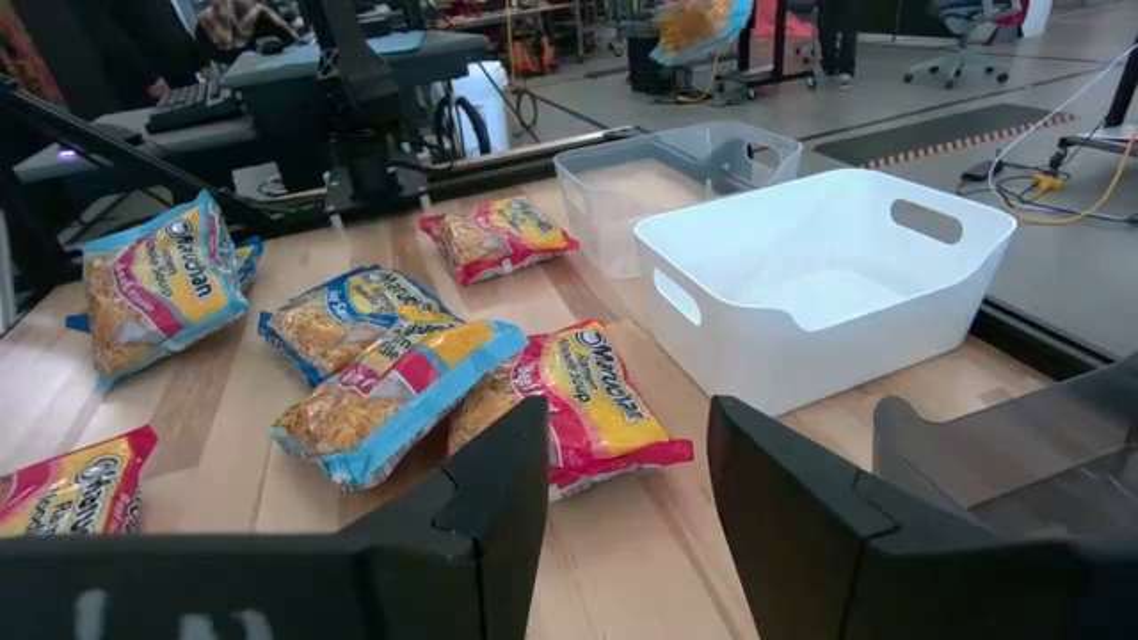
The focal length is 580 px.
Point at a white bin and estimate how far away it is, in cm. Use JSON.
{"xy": [811, 296], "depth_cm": 43.2}
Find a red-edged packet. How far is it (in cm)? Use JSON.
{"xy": [68, 496], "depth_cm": 28.5}
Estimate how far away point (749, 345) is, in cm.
30.5
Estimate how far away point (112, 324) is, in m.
0.430
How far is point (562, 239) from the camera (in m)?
0.530
